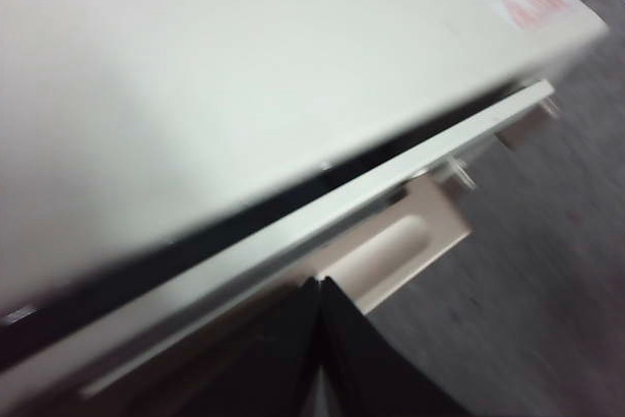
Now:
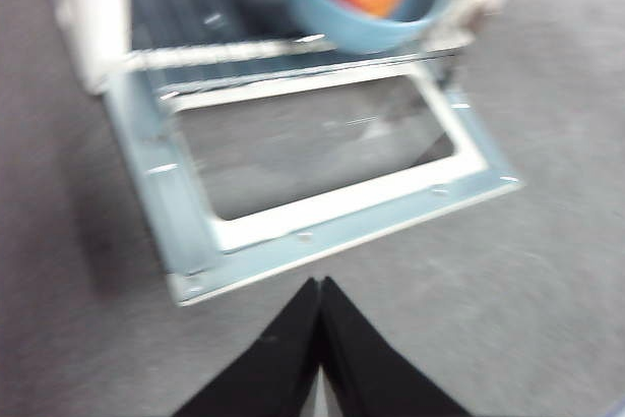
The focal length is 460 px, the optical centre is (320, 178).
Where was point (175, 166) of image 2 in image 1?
out of view
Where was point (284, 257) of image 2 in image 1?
out of view
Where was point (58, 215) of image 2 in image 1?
out of view
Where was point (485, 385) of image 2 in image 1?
out of view
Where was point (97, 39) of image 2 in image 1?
out of view
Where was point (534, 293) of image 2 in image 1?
out of view
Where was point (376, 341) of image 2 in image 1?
on the gripper
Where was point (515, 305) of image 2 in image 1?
out of view
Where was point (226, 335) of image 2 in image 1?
out of view
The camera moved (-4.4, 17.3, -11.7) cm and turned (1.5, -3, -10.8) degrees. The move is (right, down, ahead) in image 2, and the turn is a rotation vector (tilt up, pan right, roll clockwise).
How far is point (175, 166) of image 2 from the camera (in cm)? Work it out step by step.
In image 1: out of view, so can't triangulate
Depth ≈ 29.3 cm
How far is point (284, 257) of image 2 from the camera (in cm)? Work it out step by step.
In image 1: out of view, so can't triangulate
Depth ≈ 28.4 cm
